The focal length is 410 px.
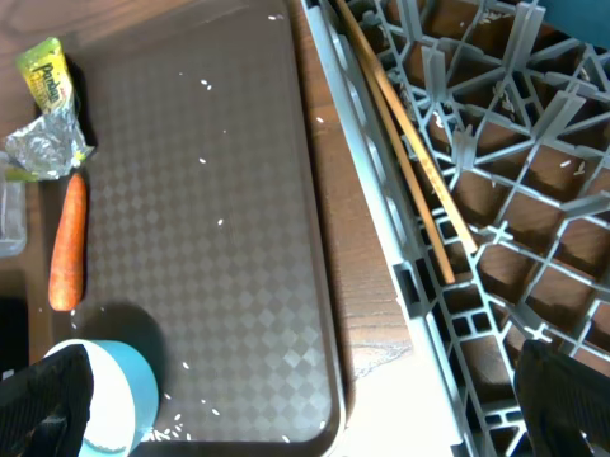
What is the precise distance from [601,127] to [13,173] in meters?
0.51

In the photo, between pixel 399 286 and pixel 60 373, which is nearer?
pixel 60 373

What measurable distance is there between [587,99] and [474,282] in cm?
14.2

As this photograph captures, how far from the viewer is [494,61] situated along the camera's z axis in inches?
11.11

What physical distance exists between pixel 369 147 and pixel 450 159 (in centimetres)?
8.5

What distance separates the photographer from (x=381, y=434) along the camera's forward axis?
315 millimetres

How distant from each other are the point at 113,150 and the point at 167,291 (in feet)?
0.51

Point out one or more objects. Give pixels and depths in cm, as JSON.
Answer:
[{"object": "light-blue cup", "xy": [113, 394], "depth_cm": 37.3}, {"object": "carrot", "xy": [66, 241], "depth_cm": 40.6}]

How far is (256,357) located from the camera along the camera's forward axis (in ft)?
1.15

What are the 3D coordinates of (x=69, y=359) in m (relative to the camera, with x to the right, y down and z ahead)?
(-0.049, 0.027, 0.086)

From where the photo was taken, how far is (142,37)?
0.41 metres

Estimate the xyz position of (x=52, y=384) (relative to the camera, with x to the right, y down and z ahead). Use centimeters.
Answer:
(-4.8, 3.0, 7.8)

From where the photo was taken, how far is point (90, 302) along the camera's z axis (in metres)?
0.42

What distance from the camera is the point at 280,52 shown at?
0.36 meters

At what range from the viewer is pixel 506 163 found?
0.29 metres

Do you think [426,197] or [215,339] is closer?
[426,197]

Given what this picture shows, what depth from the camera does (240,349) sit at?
357 mm

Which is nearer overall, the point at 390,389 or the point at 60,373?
the point at 60,373
